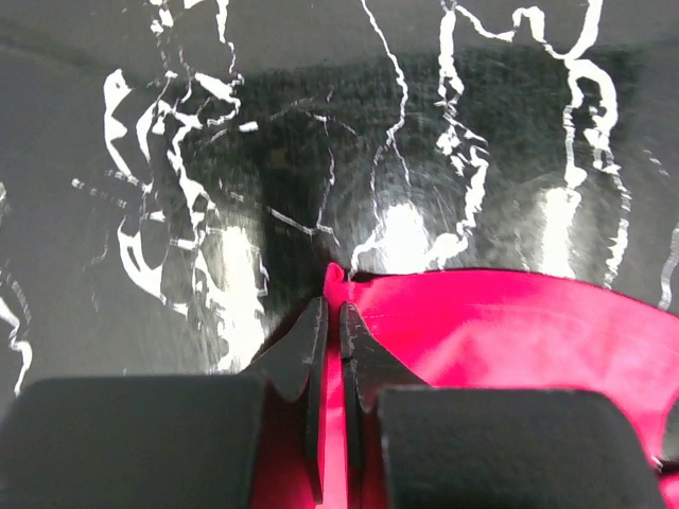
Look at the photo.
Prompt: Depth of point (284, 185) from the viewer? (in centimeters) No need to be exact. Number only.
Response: 15

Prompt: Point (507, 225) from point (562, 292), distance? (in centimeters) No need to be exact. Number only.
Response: 4

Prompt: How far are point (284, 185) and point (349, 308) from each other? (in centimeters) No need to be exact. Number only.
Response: 5

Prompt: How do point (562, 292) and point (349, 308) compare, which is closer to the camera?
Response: point (349, 308)

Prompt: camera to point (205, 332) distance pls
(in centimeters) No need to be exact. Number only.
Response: 16

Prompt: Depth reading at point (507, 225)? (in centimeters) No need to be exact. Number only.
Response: 16

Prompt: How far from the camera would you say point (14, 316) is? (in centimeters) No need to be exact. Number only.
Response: 16

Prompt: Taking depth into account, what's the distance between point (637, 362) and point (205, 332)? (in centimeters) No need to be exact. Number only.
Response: 18

